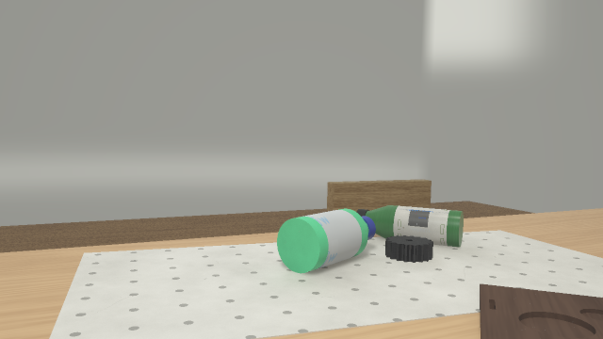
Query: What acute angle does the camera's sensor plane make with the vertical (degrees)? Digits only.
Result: 4
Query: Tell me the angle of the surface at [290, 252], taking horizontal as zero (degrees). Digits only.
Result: 90
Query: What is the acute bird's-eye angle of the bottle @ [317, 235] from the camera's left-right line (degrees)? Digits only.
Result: 51
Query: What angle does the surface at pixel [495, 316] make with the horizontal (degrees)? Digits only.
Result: 0
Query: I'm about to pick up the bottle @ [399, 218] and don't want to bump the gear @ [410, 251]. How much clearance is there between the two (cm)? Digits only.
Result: 3.3
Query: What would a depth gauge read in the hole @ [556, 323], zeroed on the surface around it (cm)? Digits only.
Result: 0.5
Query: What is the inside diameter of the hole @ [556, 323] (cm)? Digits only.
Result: 5.0
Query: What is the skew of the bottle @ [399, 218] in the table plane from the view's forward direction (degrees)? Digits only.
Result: 65
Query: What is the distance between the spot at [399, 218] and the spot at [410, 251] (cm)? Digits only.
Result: 9.5
